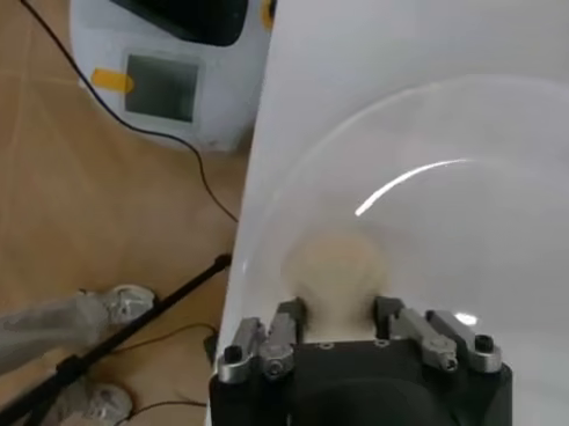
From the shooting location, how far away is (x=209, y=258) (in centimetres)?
114.0

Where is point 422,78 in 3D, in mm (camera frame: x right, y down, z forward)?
(94, -92, 254)

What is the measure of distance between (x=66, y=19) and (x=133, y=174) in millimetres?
500

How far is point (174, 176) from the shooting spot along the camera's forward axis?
1.160m

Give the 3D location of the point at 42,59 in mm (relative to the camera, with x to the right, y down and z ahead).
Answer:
(-742, -472, 1260)

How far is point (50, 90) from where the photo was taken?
1.254 metres

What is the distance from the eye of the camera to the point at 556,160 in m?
0.228

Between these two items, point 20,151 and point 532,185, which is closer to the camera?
point 532,185

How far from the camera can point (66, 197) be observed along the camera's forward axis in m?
1.245

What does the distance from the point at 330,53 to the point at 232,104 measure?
0.606m

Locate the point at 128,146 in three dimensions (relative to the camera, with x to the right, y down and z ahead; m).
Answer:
(-0.462, -0.198, 1.193)

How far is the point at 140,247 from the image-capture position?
3.902 feet

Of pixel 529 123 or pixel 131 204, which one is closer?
pixel 529 123

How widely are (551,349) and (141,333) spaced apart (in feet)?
3.844

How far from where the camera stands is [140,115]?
35.11 inches

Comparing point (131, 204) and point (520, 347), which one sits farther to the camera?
point (131, 204)

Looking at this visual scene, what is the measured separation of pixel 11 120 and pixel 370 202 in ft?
4.604

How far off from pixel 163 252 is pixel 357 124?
3.364 feet

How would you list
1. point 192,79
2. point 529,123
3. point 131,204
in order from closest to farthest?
point 529,123, point 192,79, point 131,204

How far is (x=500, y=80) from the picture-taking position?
22.2cm

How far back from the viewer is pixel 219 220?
1130 mm

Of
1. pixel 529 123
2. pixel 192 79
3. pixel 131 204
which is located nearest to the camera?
pixel 529 123

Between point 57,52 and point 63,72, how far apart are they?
2.52 inches
